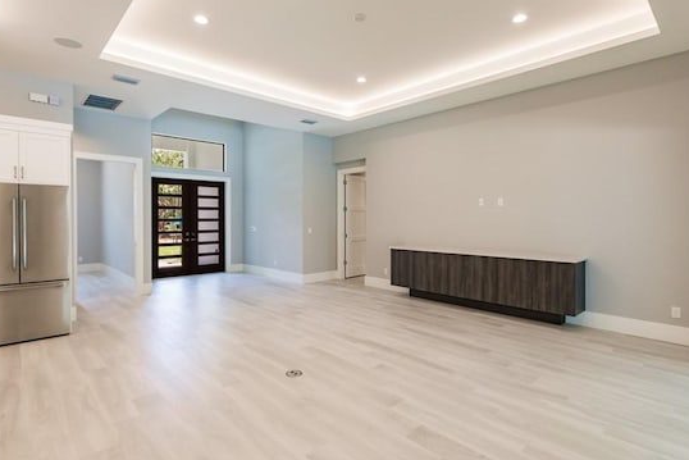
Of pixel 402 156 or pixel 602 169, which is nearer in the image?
pixel 602 169

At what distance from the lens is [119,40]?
4.20 metres

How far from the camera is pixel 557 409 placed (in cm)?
270

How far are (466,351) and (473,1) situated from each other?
11.1 feet

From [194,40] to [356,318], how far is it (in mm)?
3915

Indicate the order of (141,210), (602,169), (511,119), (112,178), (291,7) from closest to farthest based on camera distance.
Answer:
(291,7)
(602,169)
(511,119)
(141,210)
(112,178)

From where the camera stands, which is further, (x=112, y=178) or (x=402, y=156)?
(x=112, y=178)

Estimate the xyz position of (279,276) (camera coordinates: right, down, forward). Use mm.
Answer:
(-1425, 1016, 8535)

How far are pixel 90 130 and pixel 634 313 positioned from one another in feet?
26.3

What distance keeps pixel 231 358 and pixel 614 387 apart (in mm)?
3354

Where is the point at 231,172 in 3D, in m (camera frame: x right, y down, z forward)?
(-2.81, -1.45, 9.53)

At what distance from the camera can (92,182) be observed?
984cm

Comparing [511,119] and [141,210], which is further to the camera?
[141,210]

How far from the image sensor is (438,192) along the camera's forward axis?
6296 millimetres

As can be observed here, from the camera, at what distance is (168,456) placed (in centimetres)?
224

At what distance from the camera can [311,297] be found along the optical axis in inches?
255

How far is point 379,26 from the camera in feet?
12.9

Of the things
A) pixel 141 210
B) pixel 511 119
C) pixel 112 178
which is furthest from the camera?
pixel 112 178

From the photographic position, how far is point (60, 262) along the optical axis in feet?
15.1

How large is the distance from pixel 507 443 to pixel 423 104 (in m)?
4.73

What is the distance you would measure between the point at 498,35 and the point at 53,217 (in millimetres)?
5475

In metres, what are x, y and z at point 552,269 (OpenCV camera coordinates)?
(2.54, 0.48, 4.56)

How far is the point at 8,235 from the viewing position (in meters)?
4.22
